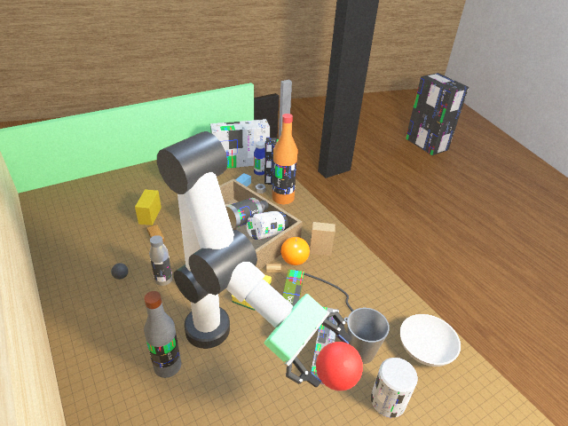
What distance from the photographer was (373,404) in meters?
0.901

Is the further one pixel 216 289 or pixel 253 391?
pixel 253 391

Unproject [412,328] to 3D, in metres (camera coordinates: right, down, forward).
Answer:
(0.310, 0.280, 1.046)

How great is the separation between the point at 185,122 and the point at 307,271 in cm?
76.0

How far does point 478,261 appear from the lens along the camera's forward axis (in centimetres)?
249.2

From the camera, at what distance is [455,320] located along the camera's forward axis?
2.151m

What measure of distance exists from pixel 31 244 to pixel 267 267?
26.82 inches

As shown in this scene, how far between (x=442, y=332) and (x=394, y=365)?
0.237 metres

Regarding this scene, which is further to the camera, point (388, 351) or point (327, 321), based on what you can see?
point (388, 351)

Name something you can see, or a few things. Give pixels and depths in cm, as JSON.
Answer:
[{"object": "bottle", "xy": [160, 261], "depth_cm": 108.3}, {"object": "jar", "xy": [266, 224], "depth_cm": 118.1}, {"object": "box", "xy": [322, 238], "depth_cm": 121.3}, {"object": "block", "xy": [148, 207], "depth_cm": 128.4}]

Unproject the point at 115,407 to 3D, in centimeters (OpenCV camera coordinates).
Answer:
(-34.3, 39.7, 88.0)

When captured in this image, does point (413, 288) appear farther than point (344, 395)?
Yes

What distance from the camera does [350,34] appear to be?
8.157ft

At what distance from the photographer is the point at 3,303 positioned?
0.664 meters

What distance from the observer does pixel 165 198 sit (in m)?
1.432

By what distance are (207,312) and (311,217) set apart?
1.792 feet

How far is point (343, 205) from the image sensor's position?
2.850m

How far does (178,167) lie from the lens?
0.684 metres
